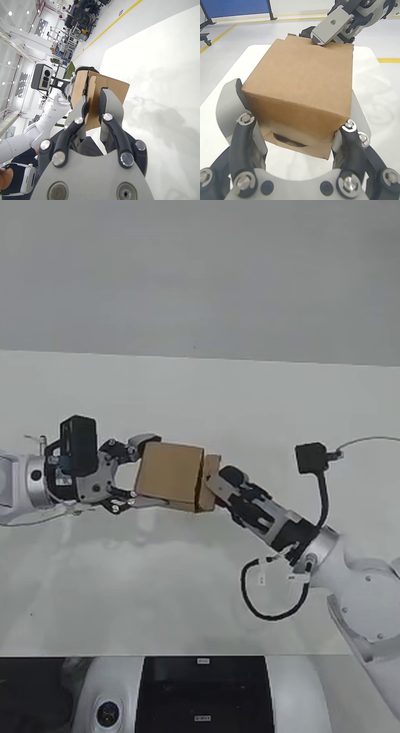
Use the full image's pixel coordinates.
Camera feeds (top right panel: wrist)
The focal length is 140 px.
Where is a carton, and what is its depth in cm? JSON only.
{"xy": [301, 79], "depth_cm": 10.2}
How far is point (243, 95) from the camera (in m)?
0.10
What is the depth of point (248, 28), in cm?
274.4
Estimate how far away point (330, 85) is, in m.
0.10
